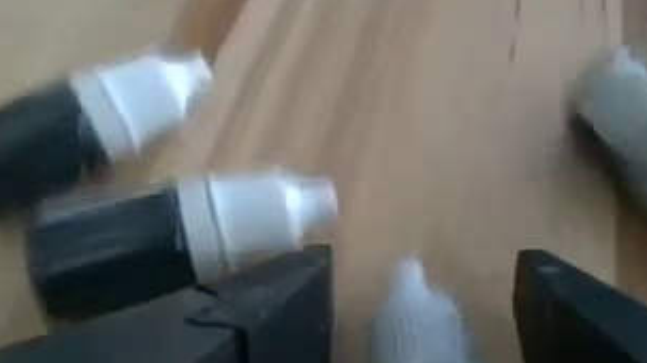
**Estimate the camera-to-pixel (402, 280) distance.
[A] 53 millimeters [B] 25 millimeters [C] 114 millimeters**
[C] 114 millimeters

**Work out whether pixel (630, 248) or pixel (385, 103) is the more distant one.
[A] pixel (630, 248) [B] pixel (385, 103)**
[B] pixel (385, 103)

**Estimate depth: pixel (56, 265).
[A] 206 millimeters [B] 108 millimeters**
[B] 108 millimeters

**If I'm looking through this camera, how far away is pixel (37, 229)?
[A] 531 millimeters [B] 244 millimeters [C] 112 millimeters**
[C] 112 millimeters

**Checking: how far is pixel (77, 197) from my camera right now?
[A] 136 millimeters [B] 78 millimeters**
[A] 136 millimeters

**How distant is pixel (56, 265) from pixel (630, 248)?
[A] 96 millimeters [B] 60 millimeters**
[A] 96 millimeters

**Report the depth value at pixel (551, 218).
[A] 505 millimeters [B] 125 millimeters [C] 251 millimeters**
[B] 125 millimeters

